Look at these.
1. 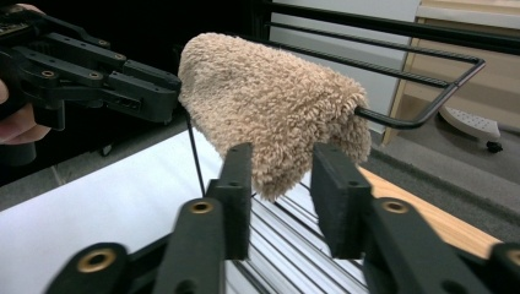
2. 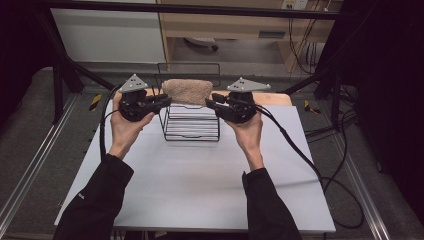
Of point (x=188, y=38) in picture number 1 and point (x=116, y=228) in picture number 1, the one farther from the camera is point (x=188, y=38) in picture number 1.
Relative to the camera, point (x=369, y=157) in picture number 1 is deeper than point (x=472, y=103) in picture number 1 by 30.1 cm.
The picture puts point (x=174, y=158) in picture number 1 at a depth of 51.5 cm.
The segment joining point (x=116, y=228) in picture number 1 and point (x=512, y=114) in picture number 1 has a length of 140.5 cm.
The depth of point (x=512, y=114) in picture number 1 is 105.1 cm.
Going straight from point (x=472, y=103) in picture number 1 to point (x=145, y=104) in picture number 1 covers 138.5 cm.
